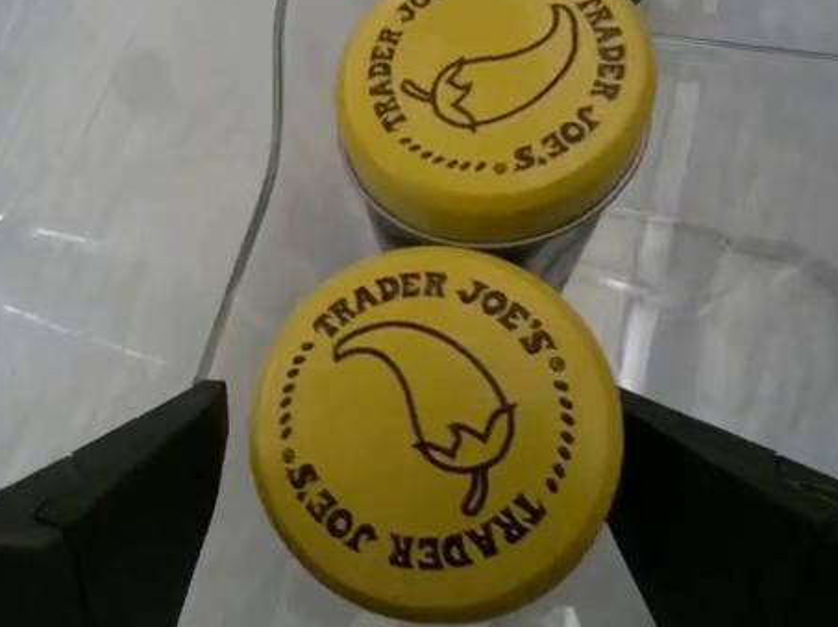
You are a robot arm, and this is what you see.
Query: Tell the distance of the fingers tips to the yellow-lidded jar seen at (437,430). Tell me briefly.
Result: About 1.4 inches from the yellow-lidded jar seen at (437,430).
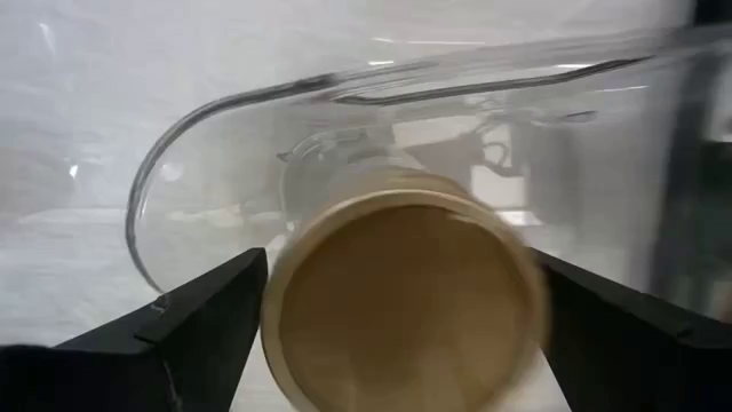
Query: Tell the distance of the fingers tips to the tan-lidded jar seen at (405,304). Tell me briefly.
Result: About 0.6 inches from the tan-lidded jar seen at (405,304).
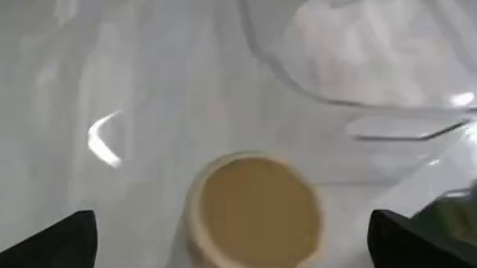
Query: Tell the distance of the fingers tips to the tan-lidded jar seen at (249,228). Tell me briefly.
Result: About 2.1 inches from the tan-lidded jar seen at (249,228).
